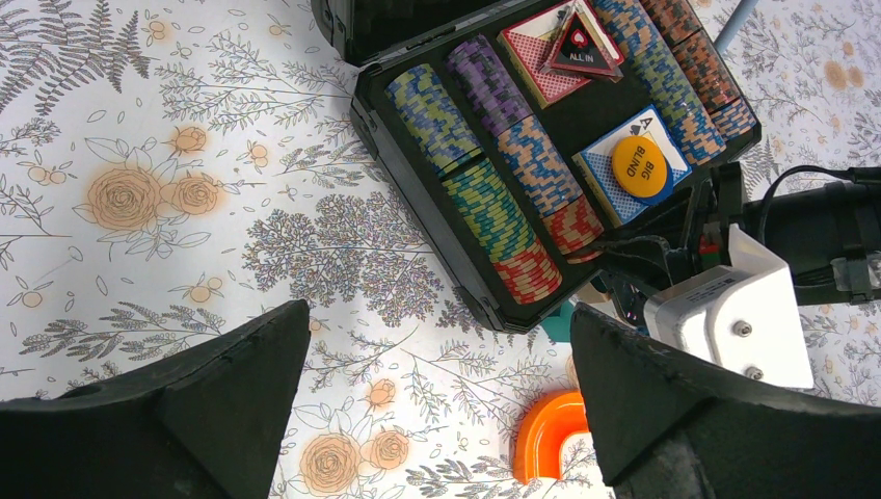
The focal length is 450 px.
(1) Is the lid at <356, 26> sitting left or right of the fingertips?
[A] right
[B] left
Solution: [B]
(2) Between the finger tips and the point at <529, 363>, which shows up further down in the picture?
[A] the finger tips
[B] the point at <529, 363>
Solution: [B]
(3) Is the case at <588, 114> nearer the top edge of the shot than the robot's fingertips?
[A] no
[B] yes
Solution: [B]
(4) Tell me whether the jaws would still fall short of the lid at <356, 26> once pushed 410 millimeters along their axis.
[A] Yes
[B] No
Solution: [B]
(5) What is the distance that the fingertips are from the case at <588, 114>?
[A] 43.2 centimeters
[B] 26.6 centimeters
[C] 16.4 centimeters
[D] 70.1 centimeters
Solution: [B]
